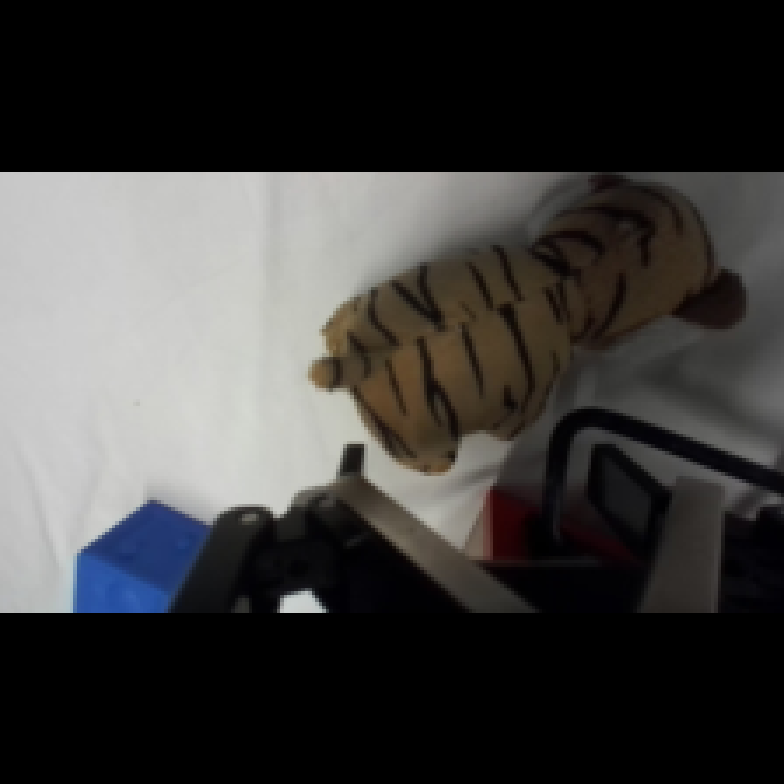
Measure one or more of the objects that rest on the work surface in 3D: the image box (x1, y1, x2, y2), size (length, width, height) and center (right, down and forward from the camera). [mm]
1. tiger plush toy: [312, 175, 746, 476]; [134, 67, 58]; [50, -25, 150] mm

